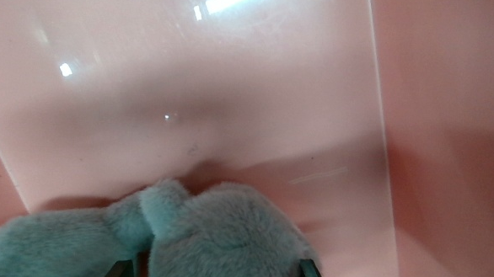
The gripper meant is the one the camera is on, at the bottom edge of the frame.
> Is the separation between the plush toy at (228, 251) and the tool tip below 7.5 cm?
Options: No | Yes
Yes
